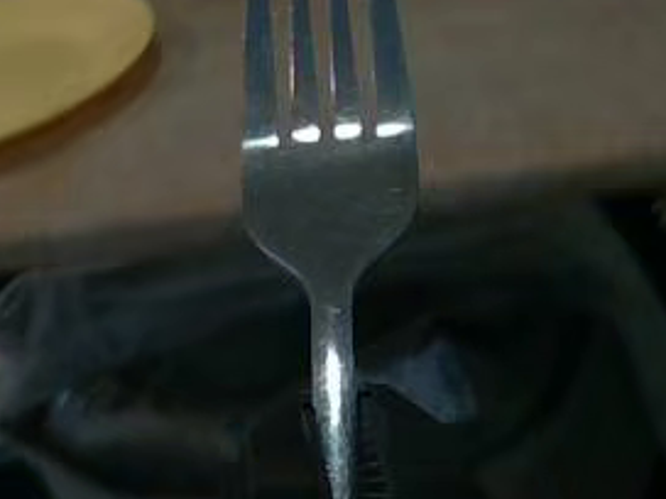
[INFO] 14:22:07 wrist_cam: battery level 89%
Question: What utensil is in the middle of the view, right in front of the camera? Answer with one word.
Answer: Fork

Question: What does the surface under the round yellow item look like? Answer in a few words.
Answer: A plain brownish surface

Question: How far away from the viewer does the fork near <331, 135> sit?
Answer: 12.3 cm.

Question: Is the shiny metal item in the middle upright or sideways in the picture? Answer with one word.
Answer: Upright

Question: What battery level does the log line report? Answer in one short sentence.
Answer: The log line reports a battery level of 89%.

Question: Does pixel <116, 189> appear deeper in the image than pixel <295, 179>?
Answer: Yes.

